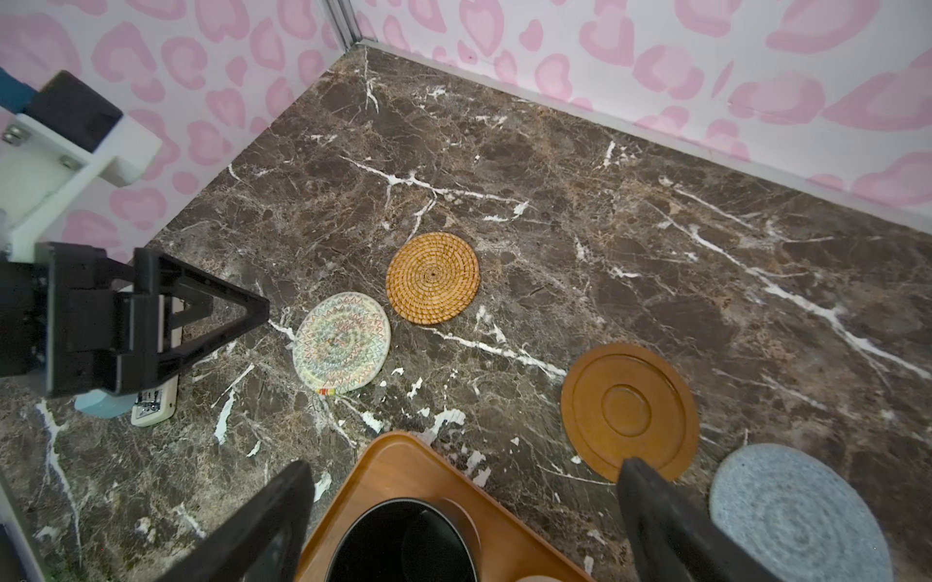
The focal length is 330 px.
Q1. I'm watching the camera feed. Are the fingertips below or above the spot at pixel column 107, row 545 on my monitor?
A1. In the shot, the fingertips are above the spot at pixel column 107, row 545.

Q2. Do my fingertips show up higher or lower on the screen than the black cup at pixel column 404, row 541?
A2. In the shot, the fingertips appear higher than the black cup at pixel column 404, row 541.

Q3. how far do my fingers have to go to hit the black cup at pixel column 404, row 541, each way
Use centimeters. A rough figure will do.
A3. 5cm to the left, 20cm down and 9cm forward to get there.

